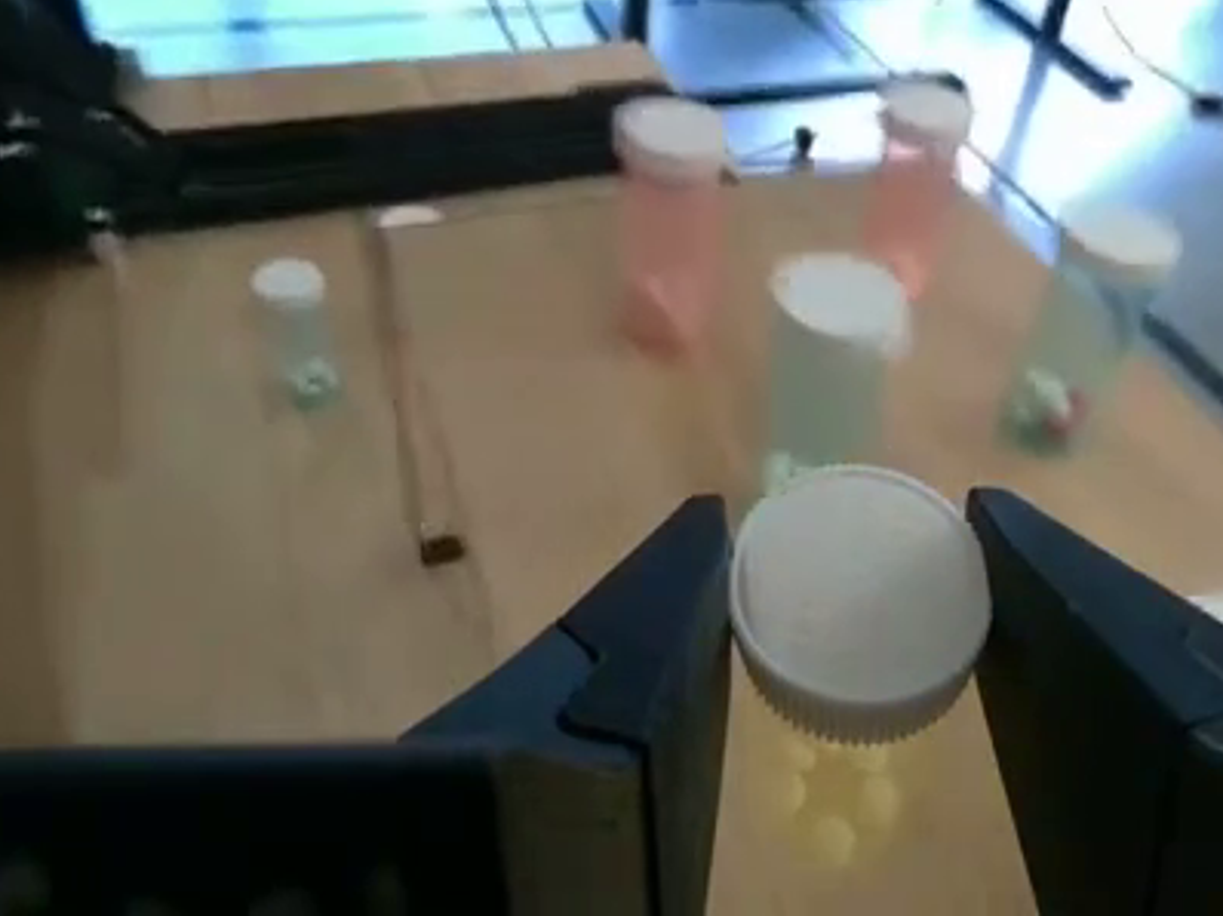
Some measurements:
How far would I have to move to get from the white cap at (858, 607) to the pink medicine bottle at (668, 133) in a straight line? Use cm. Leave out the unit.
16.5

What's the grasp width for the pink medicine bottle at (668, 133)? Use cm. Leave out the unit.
2.5

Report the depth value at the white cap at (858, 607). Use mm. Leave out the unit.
91

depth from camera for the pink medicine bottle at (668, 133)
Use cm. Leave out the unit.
23.4

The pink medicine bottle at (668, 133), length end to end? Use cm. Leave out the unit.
6.6

